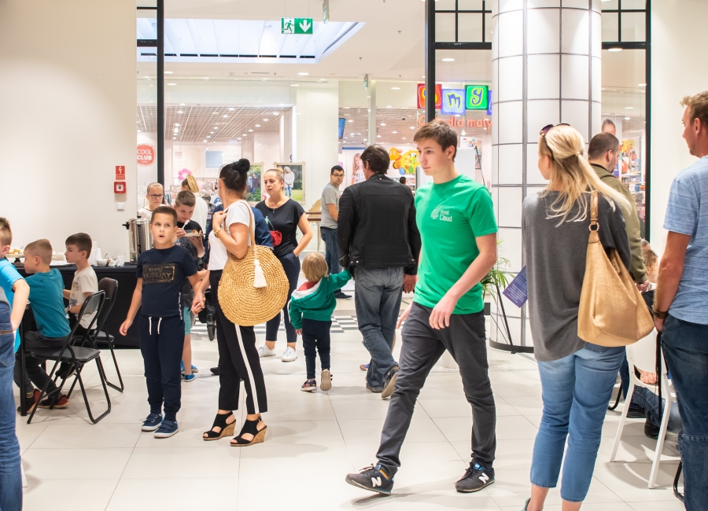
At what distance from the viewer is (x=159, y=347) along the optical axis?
391 centimetres

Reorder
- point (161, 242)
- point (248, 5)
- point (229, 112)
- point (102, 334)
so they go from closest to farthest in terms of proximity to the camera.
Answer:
point (161, 242) < point (102, 334) < point (248, 5) < point (229, 112)

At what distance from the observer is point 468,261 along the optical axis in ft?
9.57

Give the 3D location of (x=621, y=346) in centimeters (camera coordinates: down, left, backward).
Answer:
(31, -91, -237)

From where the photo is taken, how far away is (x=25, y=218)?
7.13m

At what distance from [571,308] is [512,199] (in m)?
3.78

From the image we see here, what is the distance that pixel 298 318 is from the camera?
194 inches

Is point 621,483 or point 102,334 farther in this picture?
point 102,334

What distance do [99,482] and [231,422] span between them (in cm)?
86

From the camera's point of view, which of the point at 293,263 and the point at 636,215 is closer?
the point at 636,215

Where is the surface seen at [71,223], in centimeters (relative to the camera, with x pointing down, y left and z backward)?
(-33, 291, -720)

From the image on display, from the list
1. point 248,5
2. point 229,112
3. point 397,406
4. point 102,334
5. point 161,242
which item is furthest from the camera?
point 229,112

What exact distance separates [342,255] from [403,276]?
43 cm

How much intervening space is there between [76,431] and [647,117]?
20.5 ft

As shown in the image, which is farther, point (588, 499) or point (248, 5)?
point (248, 5)

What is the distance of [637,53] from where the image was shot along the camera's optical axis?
24.6 feet

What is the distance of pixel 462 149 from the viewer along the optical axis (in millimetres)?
7355

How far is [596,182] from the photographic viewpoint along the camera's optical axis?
2426 mm

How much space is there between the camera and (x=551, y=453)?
8.56 feet

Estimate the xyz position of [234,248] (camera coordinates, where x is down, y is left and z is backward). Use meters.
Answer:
(-0.03, 0.62, -3.59)

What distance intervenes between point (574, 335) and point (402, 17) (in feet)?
28.8

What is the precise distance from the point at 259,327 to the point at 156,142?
2.37 meters

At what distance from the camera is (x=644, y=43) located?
7445mm
